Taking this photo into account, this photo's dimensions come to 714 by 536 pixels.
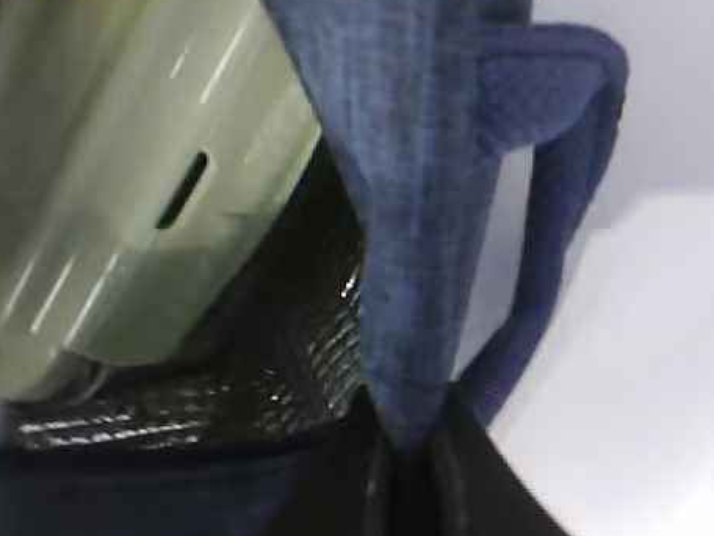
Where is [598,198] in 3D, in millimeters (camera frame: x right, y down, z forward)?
(56, -16, 175)

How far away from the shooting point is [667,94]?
16.7 cm

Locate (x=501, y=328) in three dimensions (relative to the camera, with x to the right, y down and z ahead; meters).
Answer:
(0.036, 0.015, 0.187)

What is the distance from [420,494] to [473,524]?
0.03 m

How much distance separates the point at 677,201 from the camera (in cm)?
16.5

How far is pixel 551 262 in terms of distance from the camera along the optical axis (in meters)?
0.18

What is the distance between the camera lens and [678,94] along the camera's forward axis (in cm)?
16.6

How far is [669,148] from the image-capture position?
0.547 ft

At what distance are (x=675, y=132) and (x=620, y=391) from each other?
0.194 feet

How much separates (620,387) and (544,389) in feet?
0.06

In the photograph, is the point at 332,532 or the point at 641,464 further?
the point at 641,464

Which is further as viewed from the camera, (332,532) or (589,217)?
(589,217)

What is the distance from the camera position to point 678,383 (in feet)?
0.54

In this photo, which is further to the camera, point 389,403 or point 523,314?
point 523,314

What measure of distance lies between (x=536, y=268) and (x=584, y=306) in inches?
0.57

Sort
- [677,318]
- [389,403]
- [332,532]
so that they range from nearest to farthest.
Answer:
[332,532]
[389,403]
[677,318]

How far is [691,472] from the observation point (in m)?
0.16

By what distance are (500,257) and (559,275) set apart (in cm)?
1.6

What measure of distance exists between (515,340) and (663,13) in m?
0.08

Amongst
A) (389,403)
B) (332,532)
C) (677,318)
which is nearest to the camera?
(332,532)

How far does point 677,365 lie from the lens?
16.4 cm

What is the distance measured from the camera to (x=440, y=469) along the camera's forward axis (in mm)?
90

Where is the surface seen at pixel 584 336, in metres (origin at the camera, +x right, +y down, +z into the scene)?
(0.053, 0.016, 0.177)
